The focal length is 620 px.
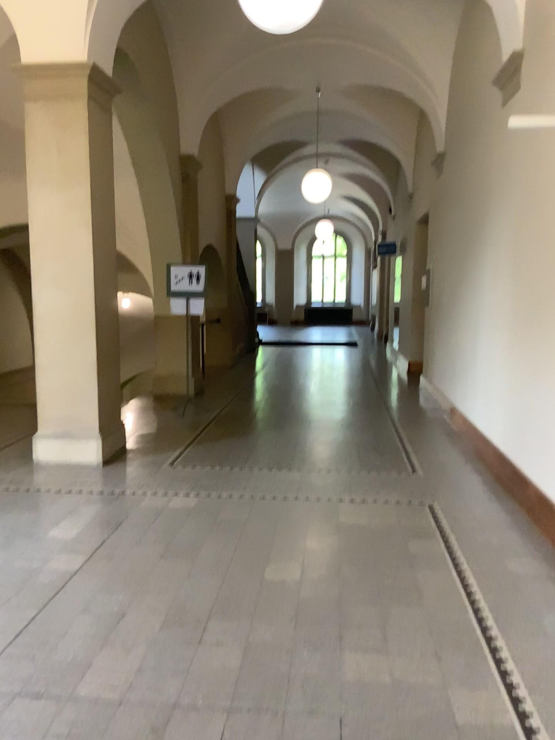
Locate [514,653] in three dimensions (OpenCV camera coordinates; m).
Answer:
(1.04, 1.28, 2.69)

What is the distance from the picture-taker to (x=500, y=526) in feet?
13.6

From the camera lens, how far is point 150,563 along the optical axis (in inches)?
140

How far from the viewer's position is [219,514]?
4375 mm

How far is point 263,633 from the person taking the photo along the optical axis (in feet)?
9.28

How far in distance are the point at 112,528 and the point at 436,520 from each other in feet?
7.25

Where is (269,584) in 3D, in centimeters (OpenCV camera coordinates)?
(-4, 120, 332)

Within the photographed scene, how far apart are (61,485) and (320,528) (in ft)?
7.12

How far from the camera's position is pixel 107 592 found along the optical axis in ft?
10.5

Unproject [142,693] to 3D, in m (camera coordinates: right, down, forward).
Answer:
(-0.52, 1.28, 2.38)

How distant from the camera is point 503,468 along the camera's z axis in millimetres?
4633

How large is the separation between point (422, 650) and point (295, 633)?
57 centimetres

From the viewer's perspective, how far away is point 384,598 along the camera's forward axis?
3.18m

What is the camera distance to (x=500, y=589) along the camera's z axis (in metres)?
3.28

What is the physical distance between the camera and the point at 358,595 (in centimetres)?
320
